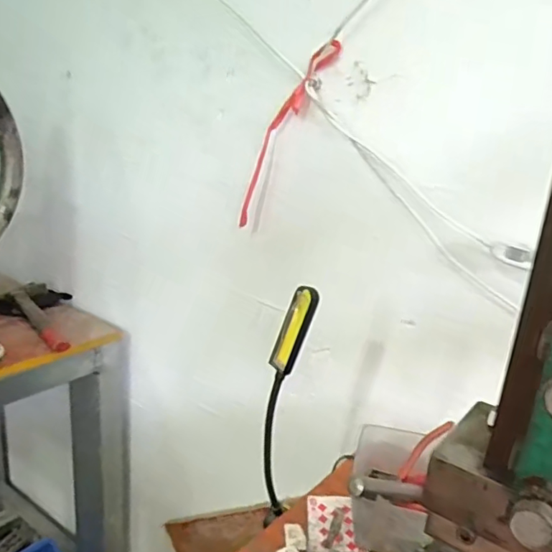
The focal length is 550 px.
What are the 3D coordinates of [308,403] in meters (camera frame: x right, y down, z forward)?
(0.044, 0.172, 0.738)

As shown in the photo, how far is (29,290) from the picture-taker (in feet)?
3.426

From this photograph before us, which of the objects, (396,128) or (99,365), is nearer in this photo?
(396,128)

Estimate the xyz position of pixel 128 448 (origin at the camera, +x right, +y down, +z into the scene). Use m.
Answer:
(-0.282, 0.332, 1.048)

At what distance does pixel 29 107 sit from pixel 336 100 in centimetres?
54.6

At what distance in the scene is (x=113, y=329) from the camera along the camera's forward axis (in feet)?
3.190

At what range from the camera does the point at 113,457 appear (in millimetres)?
1048

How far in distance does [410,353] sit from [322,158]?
269mm

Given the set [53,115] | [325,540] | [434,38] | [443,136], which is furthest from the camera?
[53,115]

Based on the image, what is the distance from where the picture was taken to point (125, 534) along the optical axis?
3.611 feet

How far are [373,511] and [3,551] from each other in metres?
1.228

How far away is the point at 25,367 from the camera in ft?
2.781

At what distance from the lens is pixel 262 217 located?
0.755m

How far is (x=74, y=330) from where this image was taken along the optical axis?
3.129 ft

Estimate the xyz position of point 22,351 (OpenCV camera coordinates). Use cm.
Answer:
(-39.6, 11.8, 86.2)

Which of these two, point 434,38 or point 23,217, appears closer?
point 434,38

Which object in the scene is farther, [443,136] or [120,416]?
[120,416]

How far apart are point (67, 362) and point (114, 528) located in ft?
1.346

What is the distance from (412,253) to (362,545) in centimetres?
33.3

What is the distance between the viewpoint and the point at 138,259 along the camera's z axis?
39.19 inches

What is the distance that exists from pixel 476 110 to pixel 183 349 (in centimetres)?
60.9

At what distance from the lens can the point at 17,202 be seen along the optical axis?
90.1 cm

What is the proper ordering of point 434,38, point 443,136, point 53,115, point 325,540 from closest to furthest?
1. point 325,540
2. point 434,38
3. point 443,136
4. point 53,115
